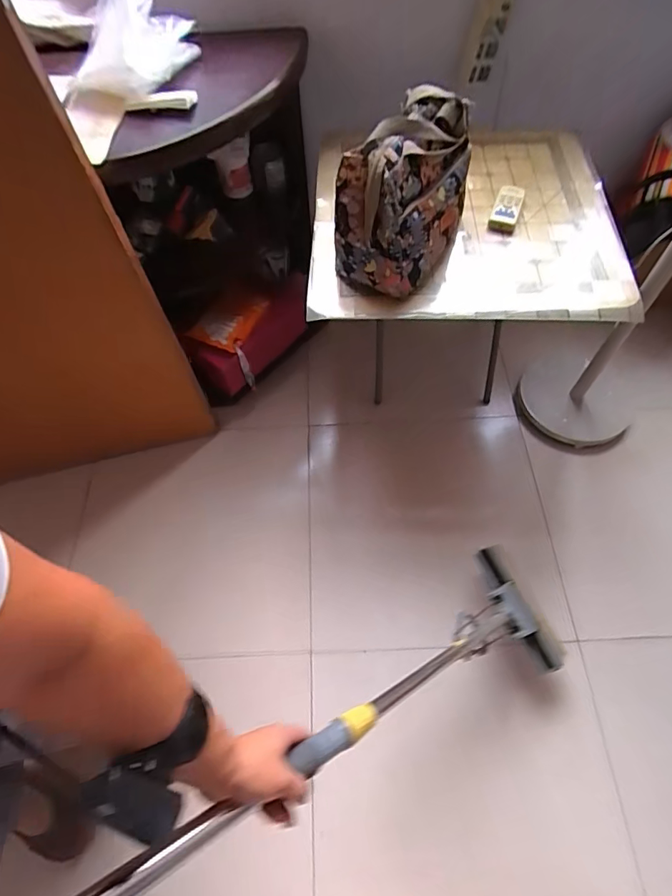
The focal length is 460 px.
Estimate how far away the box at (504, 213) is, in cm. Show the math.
Opposite edges: (514, 186), (498, 234)
Physical size ≈ 10.3 cm
Size in pixels = √((514 − 498)² + (234 − 186)²) = 51 px
Distance = focal length × physical size / size in pixels = 460 × 10.3 / 51 = 92.9 cm
